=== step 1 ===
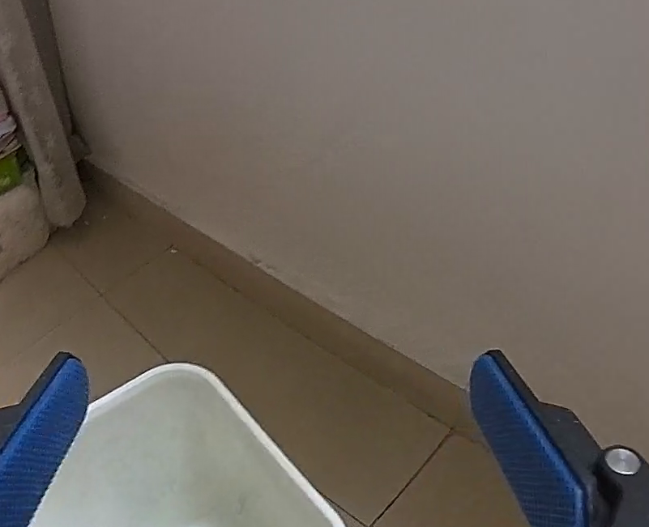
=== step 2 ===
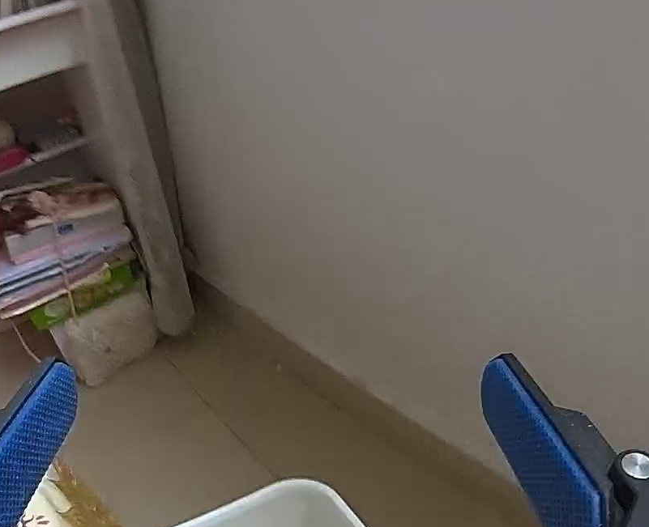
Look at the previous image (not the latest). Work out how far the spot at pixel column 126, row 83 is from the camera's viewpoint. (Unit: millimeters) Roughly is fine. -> 706 millimetres
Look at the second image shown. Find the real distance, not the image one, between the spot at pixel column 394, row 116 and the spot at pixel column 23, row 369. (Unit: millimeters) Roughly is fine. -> 1044 millimetres
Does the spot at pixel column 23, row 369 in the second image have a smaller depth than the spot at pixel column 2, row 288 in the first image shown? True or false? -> false
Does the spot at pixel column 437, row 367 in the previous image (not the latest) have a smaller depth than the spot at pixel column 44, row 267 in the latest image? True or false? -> true
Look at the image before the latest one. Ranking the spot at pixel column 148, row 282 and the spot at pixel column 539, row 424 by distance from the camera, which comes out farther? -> the spot at pixel column 148, row 282
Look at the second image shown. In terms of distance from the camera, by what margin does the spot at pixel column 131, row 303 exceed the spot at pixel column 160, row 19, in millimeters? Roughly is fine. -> 170 millimetres
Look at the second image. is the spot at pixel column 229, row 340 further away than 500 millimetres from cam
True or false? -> true
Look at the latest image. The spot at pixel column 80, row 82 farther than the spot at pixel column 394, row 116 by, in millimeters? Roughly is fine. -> 389 millimetres
